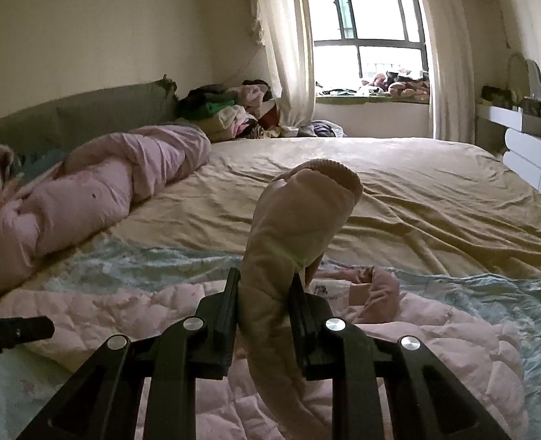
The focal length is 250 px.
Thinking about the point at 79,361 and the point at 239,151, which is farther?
the point at 239,151

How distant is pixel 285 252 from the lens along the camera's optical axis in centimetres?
10.3

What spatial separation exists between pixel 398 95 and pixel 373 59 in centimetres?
84.0

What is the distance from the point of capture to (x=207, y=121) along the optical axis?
1.70 meters

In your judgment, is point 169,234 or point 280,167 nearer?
point 169,234

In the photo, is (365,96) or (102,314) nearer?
(102,314)

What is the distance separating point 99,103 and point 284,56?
1.70m

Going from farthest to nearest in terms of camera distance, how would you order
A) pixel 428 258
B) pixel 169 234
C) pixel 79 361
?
pixel 169 234 → pixel 428 258 → pixel 79 361

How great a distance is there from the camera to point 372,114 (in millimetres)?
2245

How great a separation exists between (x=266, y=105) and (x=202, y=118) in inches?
25.79

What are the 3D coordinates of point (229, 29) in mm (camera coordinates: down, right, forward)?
(-2126, -439, 2188)

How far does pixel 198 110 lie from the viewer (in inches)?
66.63

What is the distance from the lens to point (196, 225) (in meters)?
0.64

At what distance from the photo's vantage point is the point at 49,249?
53.1 cm

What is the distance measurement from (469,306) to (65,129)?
1697mm

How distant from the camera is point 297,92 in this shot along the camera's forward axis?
7.193 ft

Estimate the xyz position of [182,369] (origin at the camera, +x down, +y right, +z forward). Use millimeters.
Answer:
(39, -22, 54)

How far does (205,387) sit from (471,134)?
284.4 cm

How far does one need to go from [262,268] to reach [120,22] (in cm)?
230.9

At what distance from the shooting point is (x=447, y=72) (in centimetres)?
162.0

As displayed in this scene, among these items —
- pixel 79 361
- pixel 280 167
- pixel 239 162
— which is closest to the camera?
pixel 79 361

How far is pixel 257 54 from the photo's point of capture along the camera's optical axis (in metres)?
2.23

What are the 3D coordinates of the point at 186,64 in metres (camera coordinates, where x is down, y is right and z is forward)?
(-1.580, -0.841, 2.094)
